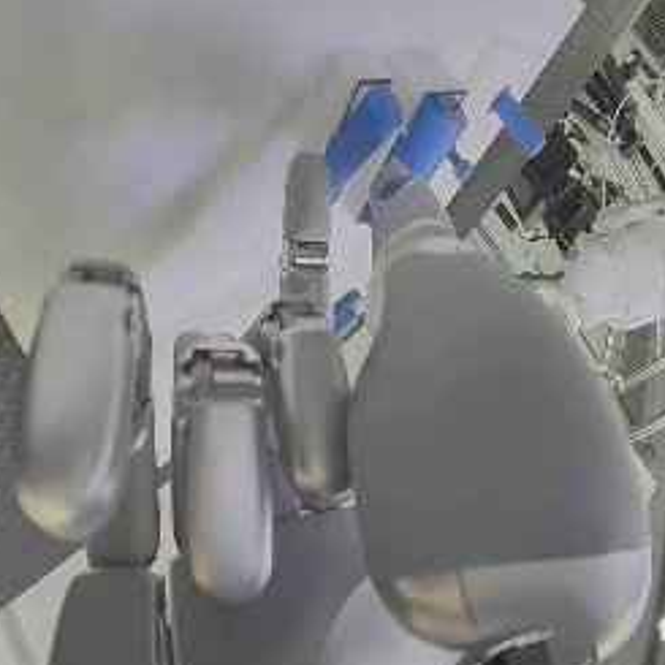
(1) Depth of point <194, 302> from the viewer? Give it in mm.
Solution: Approximately 160 millimeters.
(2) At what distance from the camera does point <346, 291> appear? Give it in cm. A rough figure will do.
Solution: Estimated at 36 centimeters.
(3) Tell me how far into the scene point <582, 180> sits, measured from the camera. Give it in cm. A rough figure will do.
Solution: Estimated at 142 centimeters.
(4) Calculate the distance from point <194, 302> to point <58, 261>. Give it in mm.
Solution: About 75 millimeters, straight-line.
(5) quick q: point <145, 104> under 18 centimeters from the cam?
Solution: yes
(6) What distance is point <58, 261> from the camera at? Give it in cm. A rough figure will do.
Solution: Estimated at 9 centimeters.
